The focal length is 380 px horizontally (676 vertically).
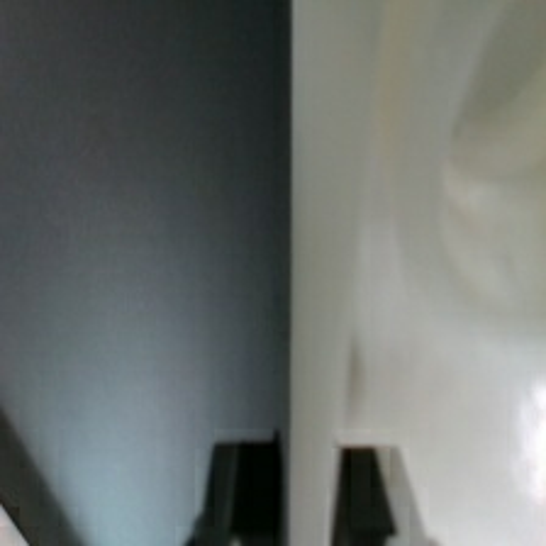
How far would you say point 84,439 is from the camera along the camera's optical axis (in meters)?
0.151

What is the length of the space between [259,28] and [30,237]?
0.081 meters

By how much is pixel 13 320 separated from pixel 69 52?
2.71 inches

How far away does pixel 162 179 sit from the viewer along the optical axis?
9.9 cm

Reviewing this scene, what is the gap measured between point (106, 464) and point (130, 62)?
0.336ft

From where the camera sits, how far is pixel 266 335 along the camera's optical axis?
0.116m

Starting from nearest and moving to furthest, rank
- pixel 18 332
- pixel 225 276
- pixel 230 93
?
1. pixel 230 93
2. pixel 225 276
3. pixel 18 332

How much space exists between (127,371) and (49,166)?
0.149 feet

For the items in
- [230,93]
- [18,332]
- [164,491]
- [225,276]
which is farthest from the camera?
[164,491]

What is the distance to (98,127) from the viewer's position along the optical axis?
97 millimetres

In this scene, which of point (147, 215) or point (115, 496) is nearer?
point (147, 215)

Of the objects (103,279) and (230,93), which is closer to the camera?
(230,93)

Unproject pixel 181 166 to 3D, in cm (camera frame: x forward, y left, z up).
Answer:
(9.7, 2.4, 1.4)

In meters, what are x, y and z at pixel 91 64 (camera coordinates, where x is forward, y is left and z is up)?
(0.091, 0.043, 0.027)

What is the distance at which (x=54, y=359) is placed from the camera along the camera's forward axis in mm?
135

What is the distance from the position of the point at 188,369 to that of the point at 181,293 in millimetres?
19

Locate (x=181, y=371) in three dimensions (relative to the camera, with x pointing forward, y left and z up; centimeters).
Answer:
(12.6, 3.1, -1.9)

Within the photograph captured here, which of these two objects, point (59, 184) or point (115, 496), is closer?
point (59, 184)

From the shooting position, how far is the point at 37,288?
0.123m

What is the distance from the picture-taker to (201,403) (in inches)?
5.17

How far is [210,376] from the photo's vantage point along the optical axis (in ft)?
0.410

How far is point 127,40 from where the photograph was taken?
8.7 cm
